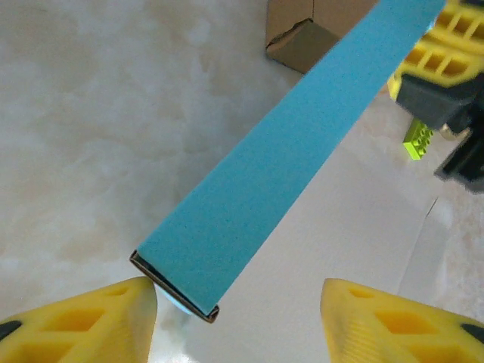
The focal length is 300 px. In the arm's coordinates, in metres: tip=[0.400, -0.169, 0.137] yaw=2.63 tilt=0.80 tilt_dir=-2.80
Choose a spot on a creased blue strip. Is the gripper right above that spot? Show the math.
Creased blue strip: pixel (202, 246)
Spot straight below the gripper: (136, 254)
Error right in the image ≈ -0.014 m (measured parallel to the ground, though from here the point appears right of the landing spot)
Error up in the image ≈ 0.015 m
Image right, in the arm's axes = (cos(yaw), sin(yaw)) = (cos(2.63), sin(2.63)) = (-0.872, 0.490)
Image up, in the arm's axes = (-sin(yaw), cos(yaw)) = (-0.490, -0.872)
Move = error right · image right + error up · image up = -0.014 · (-0.872, 0.490) + 0.015 · (-0.490, -0.872) = (0.005, -0.020) m
Goal = tip + move = (0.400, -0.169) + (0.005, -0.020) = (0.405, -0.189) m
Length of the move = √(0.005² + (-0.020)²) = 0.021 m
Lined up (within 0.02 m)? 0.021 ≥ 0.02, so no
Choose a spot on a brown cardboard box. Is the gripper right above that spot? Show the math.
Brown cardboard box: pixel (305, 28)
Spot straight below the gripper: (136, 254)
Error right in the image ≈ 0.102 m
Error up in the image ≈ 0.165 m
Image right, in the arm's axes = (cos(yaw), sin(yaw)) = (cos(2.63), sin(2.63)) = (-0.872, 0.490)
Image up, in the arm's axes = (-sin(yaw), cos(yaw)) = (-0.490, -0.872)
Move = error right · image right + error up · image up = 0.102 · (-0.872, 0.490) + 0.165 · (-0.490, -0.872) = (-0.170, -0.094) m
Goal = tip + move = (0.400, -0.169) + (-0.170, -0.094) = (0.230, -0.263) m
Length of the move = √((-0.170)² + (-0.094)²) = 0.194 m
Lined up (within 0.02 m)? 0.194 ≥ 0.02, so no
